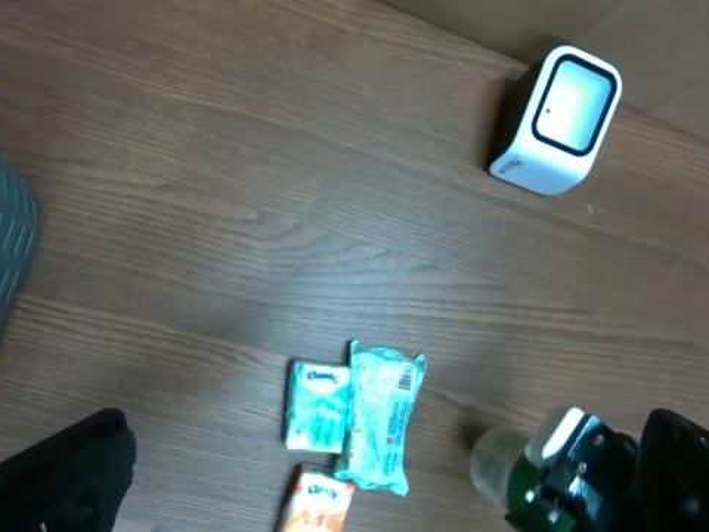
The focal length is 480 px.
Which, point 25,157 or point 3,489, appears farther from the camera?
point 25,157

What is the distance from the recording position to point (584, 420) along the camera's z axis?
0.29 metres

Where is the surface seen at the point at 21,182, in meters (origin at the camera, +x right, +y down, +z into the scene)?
(-0.255, -0.064, 0.370)

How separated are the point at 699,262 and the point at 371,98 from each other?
0.44 meters

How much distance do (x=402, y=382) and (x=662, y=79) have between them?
16.84 inches

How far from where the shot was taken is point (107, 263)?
0.42 meters

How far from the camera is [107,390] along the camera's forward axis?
16.02 inches

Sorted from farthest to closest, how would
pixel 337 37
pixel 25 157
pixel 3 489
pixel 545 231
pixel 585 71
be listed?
pixel 545 231 > pixel 337 37 > pixel 585 71 > pixel 25 157 > pixel 3 489

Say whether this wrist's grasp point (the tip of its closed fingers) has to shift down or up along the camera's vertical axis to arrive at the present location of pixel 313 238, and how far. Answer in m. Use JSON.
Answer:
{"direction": "up", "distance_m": 0.060}

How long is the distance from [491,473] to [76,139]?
0.47 m

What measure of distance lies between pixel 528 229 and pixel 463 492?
0.922ft

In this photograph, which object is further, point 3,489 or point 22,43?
point 22,43

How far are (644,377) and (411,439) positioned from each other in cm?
28.9

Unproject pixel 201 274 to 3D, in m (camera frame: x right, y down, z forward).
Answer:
(-0.137, 0.007, 0.434)

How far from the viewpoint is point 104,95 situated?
1.410 feet

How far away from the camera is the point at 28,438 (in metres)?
0.39

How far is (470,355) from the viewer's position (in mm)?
488

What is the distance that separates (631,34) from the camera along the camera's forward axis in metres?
0.46

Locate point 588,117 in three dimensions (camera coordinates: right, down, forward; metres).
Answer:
(0.228, -0.145, 0.460)

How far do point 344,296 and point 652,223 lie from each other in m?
0.38

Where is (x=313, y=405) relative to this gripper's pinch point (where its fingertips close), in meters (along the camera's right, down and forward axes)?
(-0.036, 0.087, 0.322)

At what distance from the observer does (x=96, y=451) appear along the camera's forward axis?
0.09m

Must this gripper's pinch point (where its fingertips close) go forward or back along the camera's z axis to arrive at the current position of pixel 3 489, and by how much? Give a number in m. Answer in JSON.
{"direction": "back", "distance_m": 0.030}

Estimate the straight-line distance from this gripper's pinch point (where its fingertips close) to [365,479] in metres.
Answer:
0.36

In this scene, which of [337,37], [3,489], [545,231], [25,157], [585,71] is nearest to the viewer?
[3,489]

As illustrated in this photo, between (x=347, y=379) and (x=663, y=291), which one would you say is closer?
(x=347, y=379)

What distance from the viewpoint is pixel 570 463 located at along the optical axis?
28.1 centimetres
